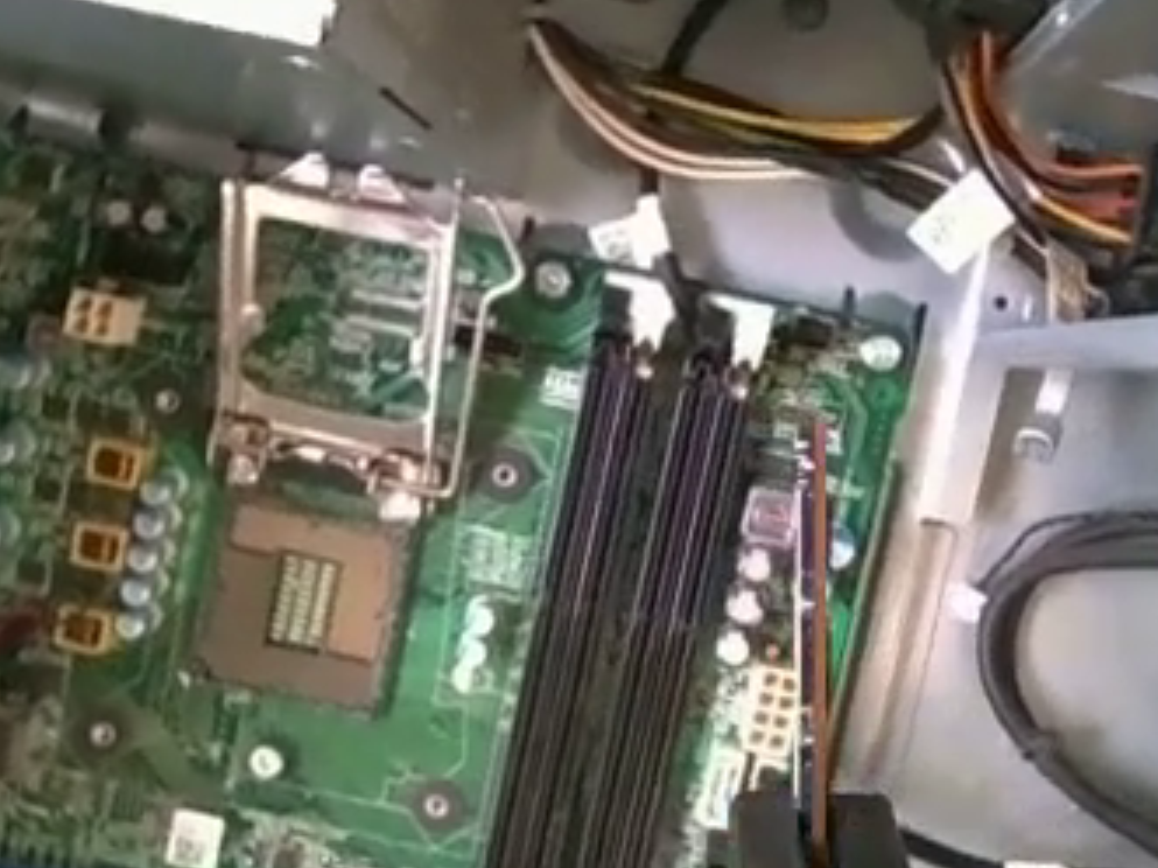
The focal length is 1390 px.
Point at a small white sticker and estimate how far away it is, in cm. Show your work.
Location: (967, 218)
Endpoints: (932, 255), (996, 191)
Size in the image = √((996 - 932)² + (255 - 191)²) = 91 px
True size ≈ 1.8 cm
Depth = focal length × true size / size in the image = 1390 × 1.8 / 91 = 27.5 cm
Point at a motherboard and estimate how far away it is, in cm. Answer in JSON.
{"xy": [274, 575], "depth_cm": 29.7}
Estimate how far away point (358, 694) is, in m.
0.299
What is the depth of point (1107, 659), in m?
0.320
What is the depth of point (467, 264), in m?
0.290
